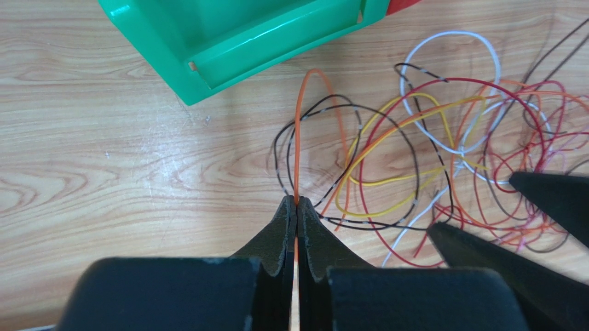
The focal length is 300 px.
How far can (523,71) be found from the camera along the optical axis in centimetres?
23.7

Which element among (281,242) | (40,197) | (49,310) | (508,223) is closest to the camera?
(281,242)

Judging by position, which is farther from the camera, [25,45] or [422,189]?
[422,189]

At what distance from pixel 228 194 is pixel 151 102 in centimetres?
7.7

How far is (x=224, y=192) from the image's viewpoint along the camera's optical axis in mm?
210

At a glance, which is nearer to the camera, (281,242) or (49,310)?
(281,242)

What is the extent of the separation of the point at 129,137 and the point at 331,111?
13.1 cm

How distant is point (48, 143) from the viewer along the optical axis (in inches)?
6.85

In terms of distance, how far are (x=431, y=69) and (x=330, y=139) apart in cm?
9.1

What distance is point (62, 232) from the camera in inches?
7.57

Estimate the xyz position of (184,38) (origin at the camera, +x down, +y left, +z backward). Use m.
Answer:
(-0.074, 0.065, -0.169)

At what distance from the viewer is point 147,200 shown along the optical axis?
19.9 cm

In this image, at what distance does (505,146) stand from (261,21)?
0.770 feet

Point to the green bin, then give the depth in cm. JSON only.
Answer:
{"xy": [228, 41], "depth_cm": 14.1}

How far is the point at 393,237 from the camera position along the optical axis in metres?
0.26

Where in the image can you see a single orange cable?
(297, 137)

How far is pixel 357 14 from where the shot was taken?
0.16 meters

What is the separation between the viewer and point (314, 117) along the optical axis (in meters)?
0.21

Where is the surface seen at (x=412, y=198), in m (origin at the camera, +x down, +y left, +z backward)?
(0.025, -0.096, -0.251)
